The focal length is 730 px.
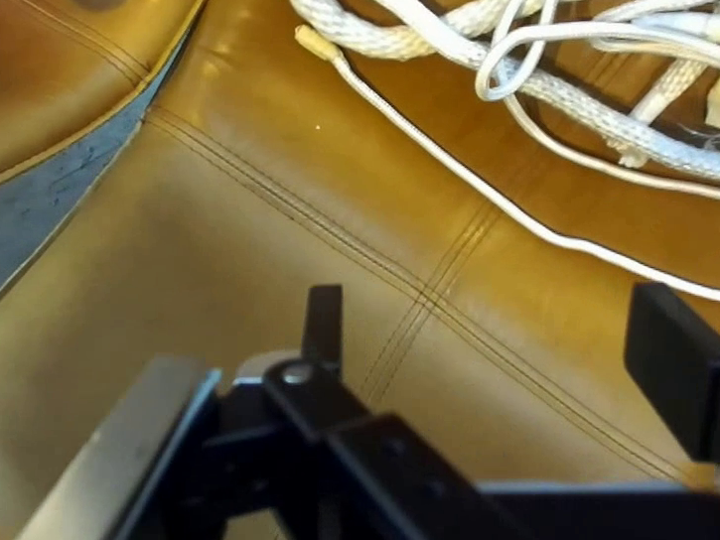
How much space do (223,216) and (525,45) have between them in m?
0.20

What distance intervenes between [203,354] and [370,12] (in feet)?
0.70

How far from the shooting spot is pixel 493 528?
0.08m

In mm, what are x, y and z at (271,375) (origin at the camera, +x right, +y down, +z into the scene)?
(-15, 17, 120)

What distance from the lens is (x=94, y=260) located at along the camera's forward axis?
0.39m

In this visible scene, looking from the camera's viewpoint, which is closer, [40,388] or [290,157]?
[40,388]

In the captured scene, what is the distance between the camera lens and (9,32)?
424mm

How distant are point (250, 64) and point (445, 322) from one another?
0.20 m

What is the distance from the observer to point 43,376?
347 millimetres

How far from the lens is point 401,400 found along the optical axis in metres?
0.43

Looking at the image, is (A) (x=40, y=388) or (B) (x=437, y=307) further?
(B) (x=437, y=307)

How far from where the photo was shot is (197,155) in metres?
0.44

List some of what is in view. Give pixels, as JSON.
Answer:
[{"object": "thin cord", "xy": [544, 232]}]

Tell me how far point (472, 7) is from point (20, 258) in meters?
0.44

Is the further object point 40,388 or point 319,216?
point 319,216

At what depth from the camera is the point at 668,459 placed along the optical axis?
16.90 inches

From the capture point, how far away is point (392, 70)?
0.42 m

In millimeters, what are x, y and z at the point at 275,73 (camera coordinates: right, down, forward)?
(-51, -119, 440)
